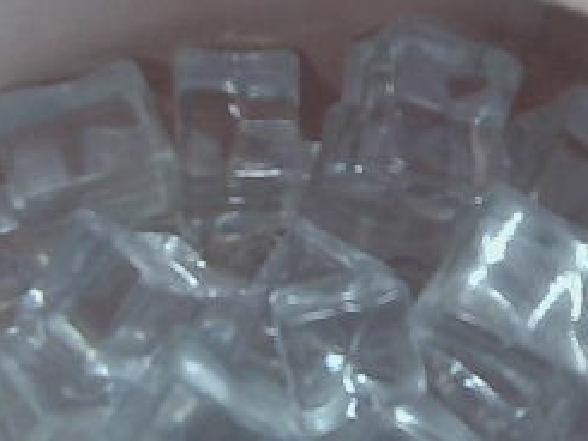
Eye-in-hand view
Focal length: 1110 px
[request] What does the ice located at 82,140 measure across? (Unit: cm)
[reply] 2.4
